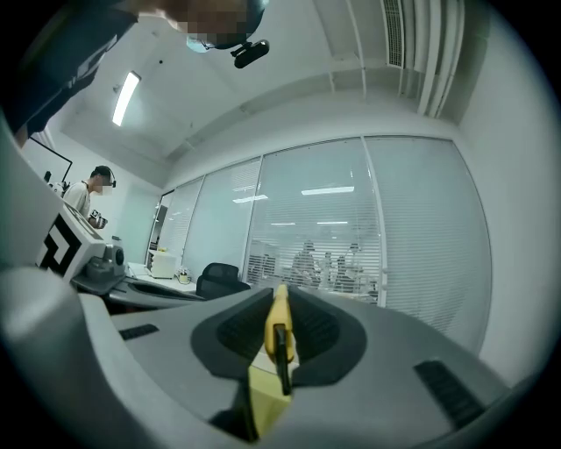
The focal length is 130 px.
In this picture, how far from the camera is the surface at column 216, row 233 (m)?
1.377 m

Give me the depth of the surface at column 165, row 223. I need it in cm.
209.3 cm

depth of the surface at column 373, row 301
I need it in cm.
67.3 cm

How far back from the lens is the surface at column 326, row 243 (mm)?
912 mm

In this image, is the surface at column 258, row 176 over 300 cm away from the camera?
no

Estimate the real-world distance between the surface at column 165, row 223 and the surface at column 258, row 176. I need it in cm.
218.4 cm

